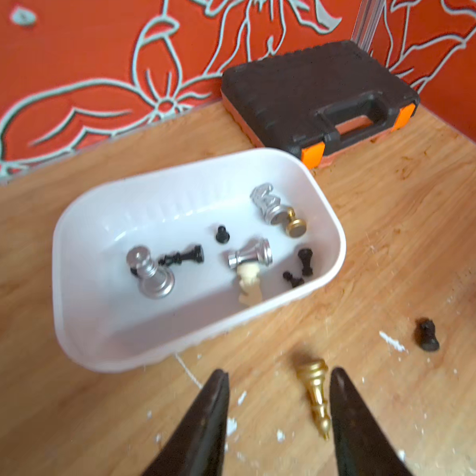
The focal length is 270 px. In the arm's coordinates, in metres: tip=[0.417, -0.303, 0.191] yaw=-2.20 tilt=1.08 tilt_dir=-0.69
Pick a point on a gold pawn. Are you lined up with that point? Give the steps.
Gold pawn: pixel (314, 371)
Spot straight below the gripper: (256, 409)
Offset right in the image: about 0.048 m
Offset up in the image: about 0.025 m
Image right, in the arm's axes = (cos(yaw), sin(yaw)) = (cos(-2.20), sin(-2.20)) = (-0.589, -0.808)
Image up, in the arm's axes = (-sin(yaw), cos(yaw)) = (0.808, -0.589)
Move = offset right * image right + offset up * image up = 0.048 * (-0.589, -0.808) + 0.025 * (0.808, -0.589) = (-0.008, -0.054) m
New position = tip + move = (0.417, -0.303) + (-0.008, -0.054) = (0.409, -0.357) m
Length of the move = sqrt((-0.008)^2 + (-0.054)^2) = 0.055 m
Lined up (within 0.02 m)? 0.055 >= 0.02, so no
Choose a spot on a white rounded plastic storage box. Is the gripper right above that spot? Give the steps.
White rounded plastic storage box: pixel (163, 210)
Spot straight below the gripper: (256, 409)
Offset right in the image: about -0.113 m
Offset up in the image: about 0.177 m
Image right, in the arm's axes = (cos(yaw), sin(yaw)) = (cos(-2.20), sin(-2.20)) = (-0.589, -0.808)
Image up, in the arm's axes = (-sin(yaw), cos(yaw)) = (0.808, -0.589)
Move = offset right * image right + offset up * image up = -0.113 * (-0.589, -0.808) + 0.177 * (0.808, -0.589) = (0.210, -0.013) m
New position = tip + move = (0.417, -0.303) + (0.210, -0.013) = (0.627, -0.316) m
Length of the move = sqrt(0.210^2 + (-0.013)^2) = 0.210 m
Lined up (within 0.02 m)? 0.210 >= 0.02, so no
